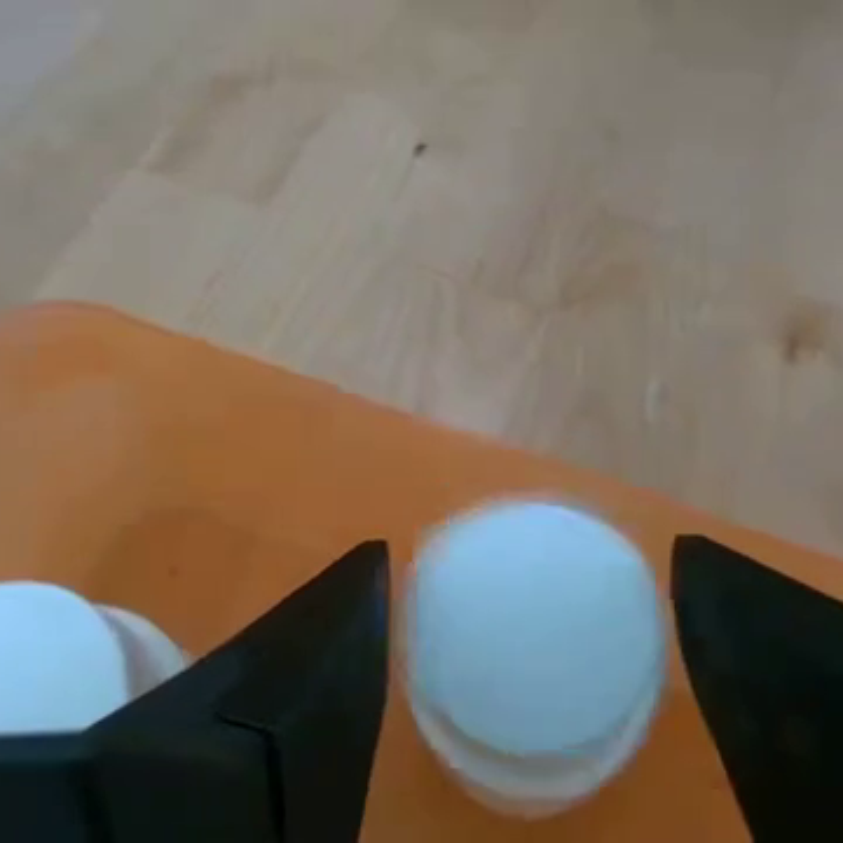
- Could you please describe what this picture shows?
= Two black gripper jaws are positioned around a white round-topped object on an orange surface, with another white object to the left and a pale wooden surface beyond.
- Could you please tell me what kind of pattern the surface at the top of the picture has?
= Wood grain with knots
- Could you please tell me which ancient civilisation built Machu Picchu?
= The Inca civilisation
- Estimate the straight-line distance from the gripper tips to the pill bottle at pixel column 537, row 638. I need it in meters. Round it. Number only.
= 0.02
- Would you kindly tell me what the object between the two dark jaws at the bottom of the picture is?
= It is a white, round-topped object that looks like a capped container.
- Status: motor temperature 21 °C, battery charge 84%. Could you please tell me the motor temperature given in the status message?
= The motor temperature is 21 °C.
